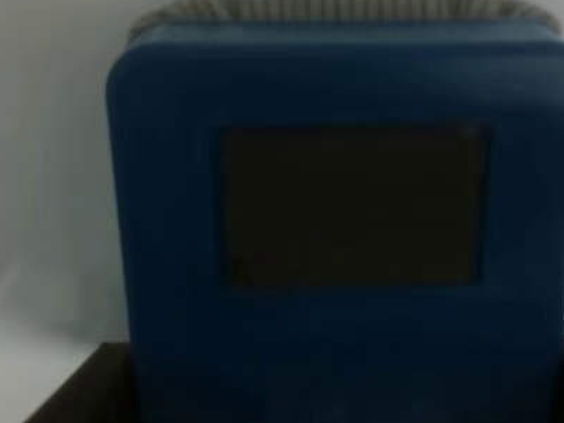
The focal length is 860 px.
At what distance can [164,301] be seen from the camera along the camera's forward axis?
0.099m

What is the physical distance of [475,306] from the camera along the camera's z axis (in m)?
0.099

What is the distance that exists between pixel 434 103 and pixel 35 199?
6.1cm

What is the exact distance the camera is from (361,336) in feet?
0.328

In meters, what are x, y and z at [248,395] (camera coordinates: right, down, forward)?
(-0.004, 0.022, 0.103)

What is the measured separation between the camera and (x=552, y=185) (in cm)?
9.3

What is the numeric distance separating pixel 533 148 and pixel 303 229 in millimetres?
27

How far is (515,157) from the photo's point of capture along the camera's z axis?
3.64 inches

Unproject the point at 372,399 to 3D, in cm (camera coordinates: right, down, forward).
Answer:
(1.1, 2.3, 10.3)

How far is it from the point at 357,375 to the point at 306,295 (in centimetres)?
1.2

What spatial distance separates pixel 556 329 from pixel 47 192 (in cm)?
7.1

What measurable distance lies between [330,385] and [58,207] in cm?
4.8

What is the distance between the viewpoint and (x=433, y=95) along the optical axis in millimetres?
90

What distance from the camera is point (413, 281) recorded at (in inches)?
3.84

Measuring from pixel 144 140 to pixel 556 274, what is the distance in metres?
0.048

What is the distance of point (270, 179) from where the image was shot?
94 millimetres

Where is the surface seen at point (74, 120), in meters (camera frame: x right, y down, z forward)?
(-0.028, -0.012, 0.120)

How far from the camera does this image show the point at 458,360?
101mm
